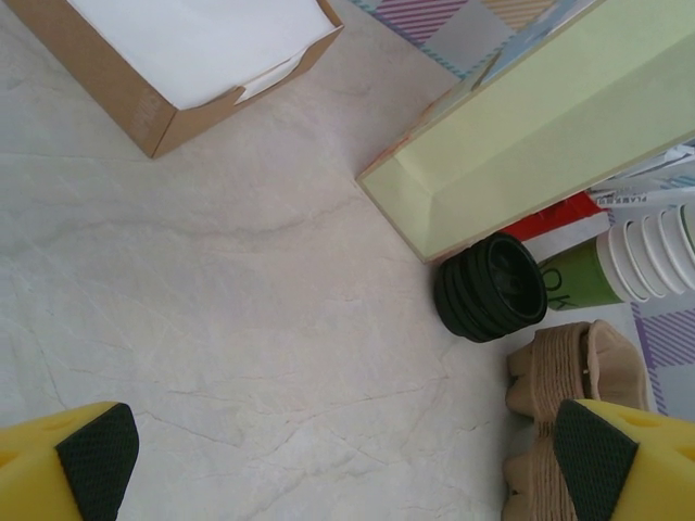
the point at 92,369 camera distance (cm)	23.4
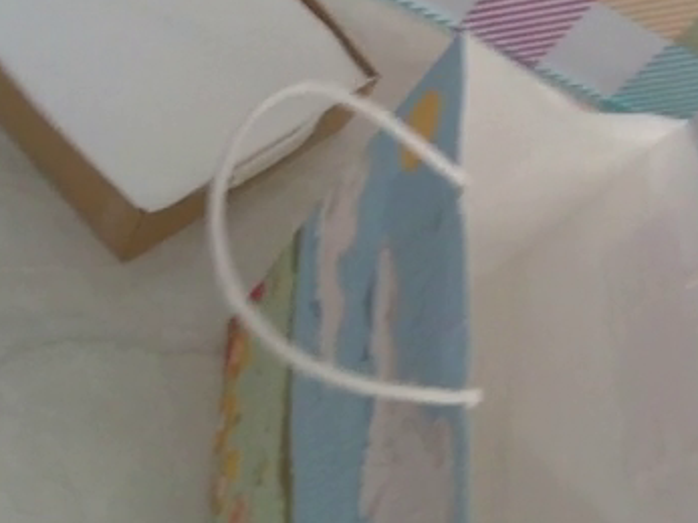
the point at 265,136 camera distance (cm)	49.1
